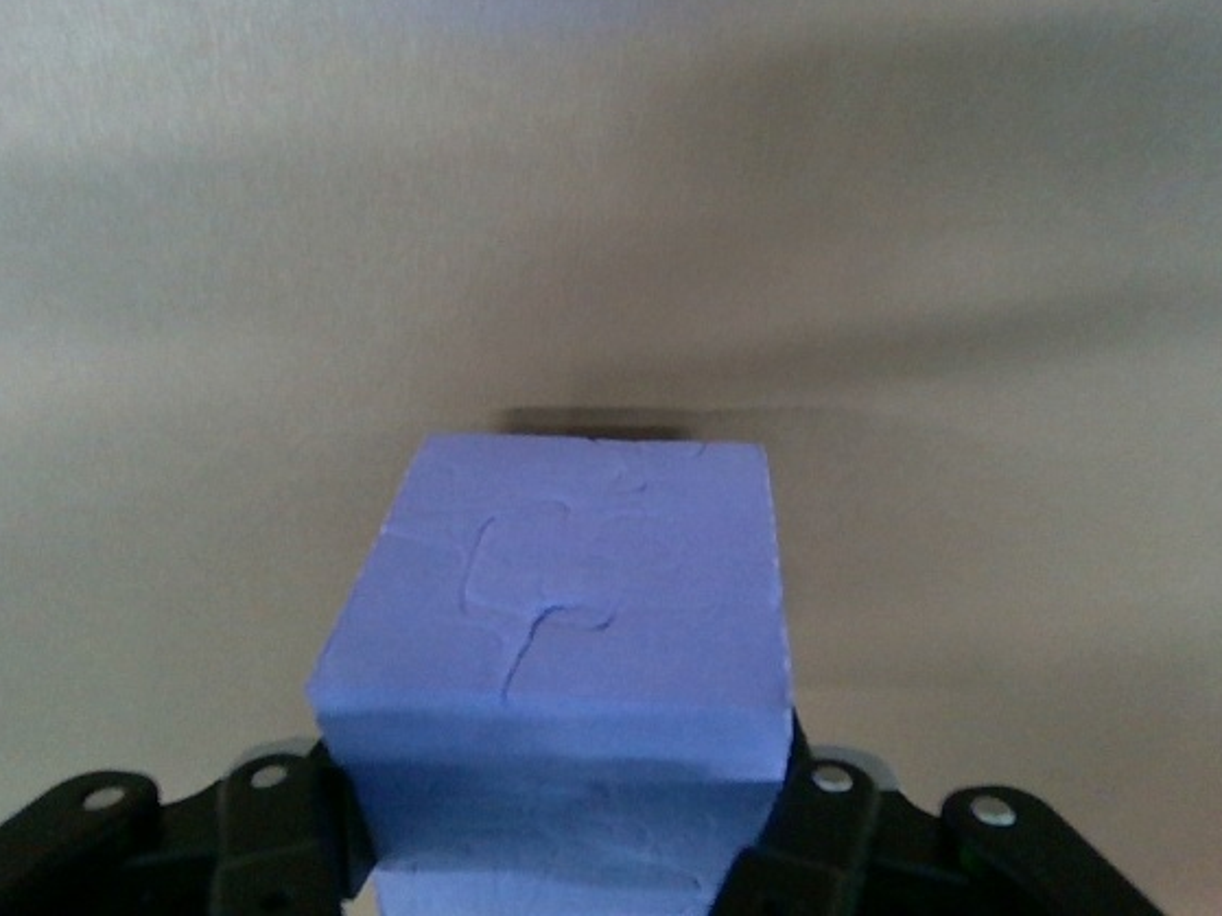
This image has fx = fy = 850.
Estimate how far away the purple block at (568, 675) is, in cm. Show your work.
True span ~ 6.0 cm
Edge pixels: (313, 675), (788, 675)
Span in the image = 788 - 313 = 475 px
Depth = focal length * true span / span in the image = 850 * 6.0 / 475 = 10.7 cm
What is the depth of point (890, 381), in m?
0.166
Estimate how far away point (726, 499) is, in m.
0.136
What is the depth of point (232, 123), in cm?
14.5
